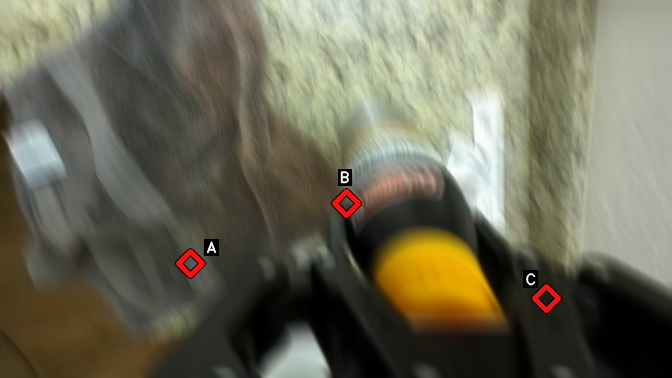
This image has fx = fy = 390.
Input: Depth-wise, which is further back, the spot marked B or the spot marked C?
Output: That would be the spot marked B.
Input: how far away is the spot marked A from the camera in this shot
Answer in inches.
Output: Roughly 17.9 inches from the viewpoint.
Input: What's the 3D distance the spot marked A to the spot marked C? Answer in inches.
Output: That's roughly 16.8 inches.
